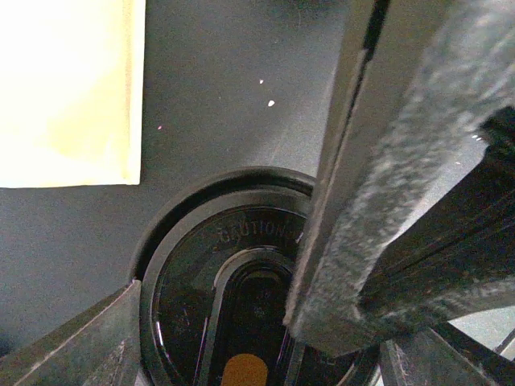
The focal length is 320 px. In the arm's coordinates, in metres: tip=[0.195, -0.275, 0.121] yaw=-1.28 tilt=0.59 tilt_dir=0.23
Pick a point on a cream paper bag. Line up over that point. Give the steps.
Cream paper bag: at (72, 54)
Going straight down, the gripper lands at: (260, 304)
Error right in the picture ≈ -0.131 m
Error up in the picture ≈ 0.149 m
Picture right, in the arm's axes = (cos(yaw), sin(yaw)) = (cos(-1.28), sin(-1.28)) = (0.287, -0.958)
Picture up, in the arm's axes = (-sin(yaw), cos(yaw)) = (0.958, 0.287)
Move = error right × picture right + error up × picture up = -0.131 × (0.287, -0.958) + 0.149 × (0.958, 0.287) = (0.105, 0.168) m
Goal = tip + move = (0.195, -0.275) + (0.105, 0.168) = (0.300, -0.107) m
Distance to move = √(0.105² + 0.168²) = 0.198 m
Lined up to begin with (within 0.02 m)? 0.198 ≥ 0.02, so no
